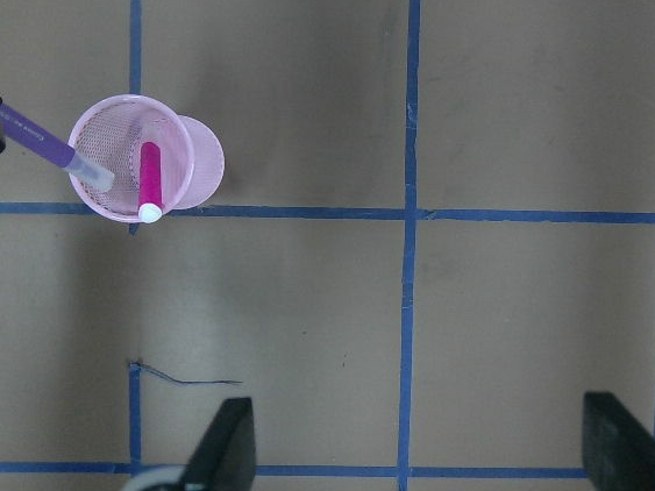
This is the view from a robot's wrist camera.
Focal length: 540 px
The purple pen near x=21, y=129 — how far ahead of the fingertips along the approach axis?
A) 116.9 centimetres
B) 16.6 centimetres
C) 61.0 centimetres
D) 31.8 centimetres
B
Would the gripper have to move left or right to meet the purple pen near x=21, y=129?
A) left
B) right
A
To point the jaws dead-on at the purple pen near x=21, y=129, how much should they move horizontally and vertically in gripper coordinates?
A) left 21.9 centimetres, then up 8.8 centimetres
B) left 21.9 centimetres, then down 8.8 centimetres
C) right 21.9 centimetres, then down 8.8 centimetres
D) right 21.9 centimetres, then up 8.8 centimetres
A
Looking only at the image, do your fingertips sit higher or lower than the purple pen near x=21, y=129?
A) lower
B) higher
A
